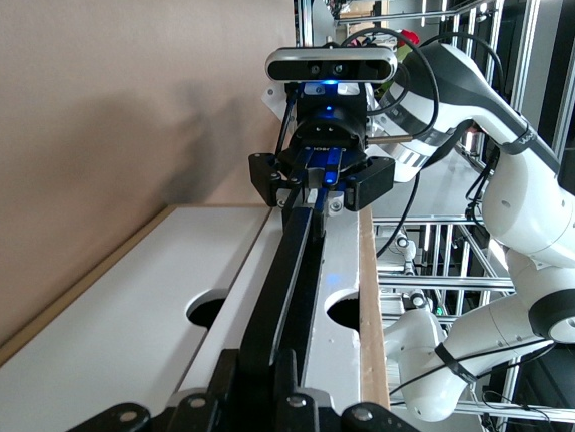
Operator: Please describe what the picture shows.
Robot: The picture shows a black gripper above white panels with cut-out holes, facing a white robot arm that carries a camera and another black gripper, with metal framing in the background.
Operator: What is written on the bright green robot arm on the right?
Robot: The robot arm is white, not green.
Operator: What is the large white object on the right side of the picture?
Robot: A robot arm.
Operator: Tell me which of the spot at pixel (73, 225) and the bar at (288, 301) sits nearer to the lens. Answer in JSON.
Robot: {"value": "bar at (288, 301)"}
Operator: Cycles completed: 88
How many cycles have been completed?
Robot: 88 cycles.
